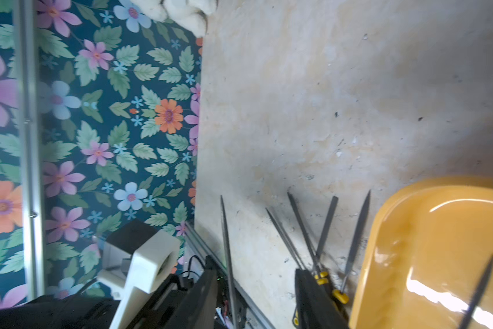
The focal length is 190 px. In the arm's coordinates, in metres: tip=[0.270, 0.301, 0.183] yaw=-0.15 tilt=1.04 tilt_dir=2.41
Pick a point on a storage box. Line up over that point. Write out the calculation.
Storage box: at (430, 256)
Where the gripper would land: (395, 229)
Error right in the image ≈ 0.027 m
Error up in the image ≈ -0.016 m
Image right, in the arm's axes = (cos(yaw), sin(yaw)) = (cos(-0.15), sin(-0.15)) = (0.989, -0.149)
Image up, in the arm's axes = (-sin(yaw), cos(yaw)) = (0.149, 0.989)
Move = error right × image right + error up × image up = 0.027 × (0.989, -0.149) + (-0.016) × (0.149, 0.989) = (0.024, -0.020) m
Goal = tip + move = (0.270, 0.301) + (0.024, -0.020) = (0.294, 0.281) m
Distance to move = √(0.024² + (-0.020)²) = 0.031 m
Lined up before the move (within 0.02 m)? 0.031 ≥ 0.02, so no
